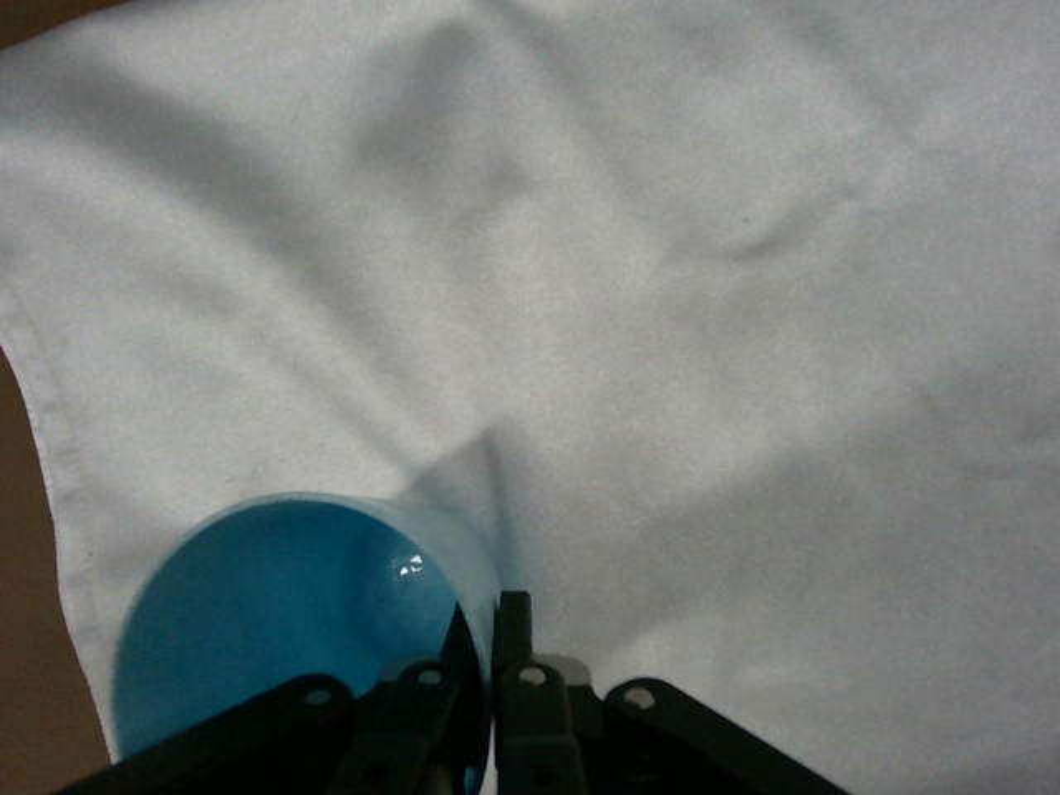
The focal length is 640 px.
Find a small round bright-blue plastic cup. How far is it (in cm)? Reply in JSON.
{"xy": [289, 587], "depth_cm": 18.6}
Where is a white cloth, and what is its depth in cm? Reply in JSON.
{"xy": [671, 289], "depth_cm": 19.9}
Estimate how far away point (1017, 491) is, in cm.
18.6
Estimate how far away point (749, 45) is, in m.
0.200
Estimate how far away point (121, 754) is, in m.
0.133
